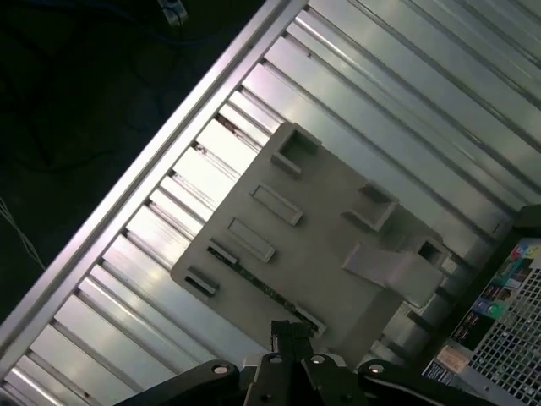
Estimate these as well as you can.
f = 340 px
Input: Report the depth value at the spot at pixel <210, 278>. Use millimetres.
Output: Its depth is about 347 mm.
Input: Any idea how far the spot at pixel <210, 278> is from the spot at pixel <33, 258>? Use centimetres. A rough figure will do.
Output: Roughly 109 cm.
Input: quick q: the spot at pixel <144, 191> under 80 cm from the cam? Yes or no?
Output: Yes.
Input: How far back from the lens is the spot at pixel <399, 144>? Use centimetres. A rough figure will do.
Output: About 37 cm from the camera.
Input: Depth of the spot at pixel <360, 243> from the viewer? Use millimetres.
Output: That's 354 mm.
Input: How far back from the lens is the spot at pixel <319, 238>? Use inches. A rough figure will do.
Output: 14 in from the camera.
